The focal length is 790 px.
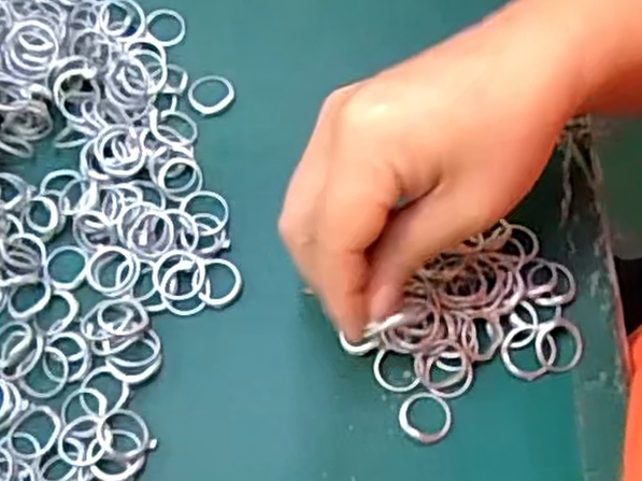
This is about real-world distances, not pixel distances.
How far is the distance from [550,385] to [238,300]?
13.6 cm

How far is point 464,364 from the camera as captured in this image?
0.319m

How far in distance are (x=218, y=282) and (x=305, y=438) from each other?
7.8 centimetres

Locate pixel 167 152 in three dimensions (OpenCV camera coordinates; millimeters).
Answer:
(-70, -40, 364)

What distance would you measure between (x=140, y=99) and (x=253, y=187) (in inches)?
2.78

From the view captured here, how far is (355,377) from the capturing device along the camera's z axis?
326 millimetres

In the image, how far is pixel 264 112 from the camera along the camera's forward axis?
385 mm

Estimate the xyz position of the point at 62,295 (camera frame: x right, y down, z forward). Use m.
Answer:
(-0.113, 0.024, 0.344)

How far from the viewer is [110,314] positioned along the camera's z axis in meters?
0.338

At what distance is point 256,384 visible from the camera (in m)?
0.327

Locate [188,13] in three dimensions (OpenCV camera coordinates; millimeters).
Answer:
(-66, -113, 408)

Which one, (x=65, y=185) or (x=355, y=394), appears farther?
(x=65, y=185)

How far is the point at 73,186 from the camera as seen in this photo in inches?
14.32

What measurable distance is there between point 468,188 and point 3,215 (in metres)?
0.209

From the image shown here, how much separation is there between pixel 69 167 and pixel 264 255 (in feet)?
0.348

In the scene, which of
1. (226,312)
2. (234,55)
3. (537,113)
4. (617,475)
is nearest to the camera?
(537,113)

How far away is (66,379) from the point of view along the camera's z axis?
32.9cm

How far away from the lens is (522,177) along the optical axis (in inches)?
10.51

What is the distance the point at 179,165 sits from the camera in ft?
1.204

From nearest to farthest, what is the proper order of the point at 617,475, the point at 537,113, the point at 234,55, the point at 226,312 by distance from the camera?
1. the point at 537,113
2. the point at 617,475
3. the point at 226,312
4. the point at 234,55

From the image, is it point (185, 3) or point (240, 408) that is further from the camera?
point (185, 3)

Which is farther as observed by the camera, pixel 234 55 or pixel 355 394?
pixel 234 55

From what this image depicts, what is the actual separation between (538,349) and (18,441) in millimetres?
217
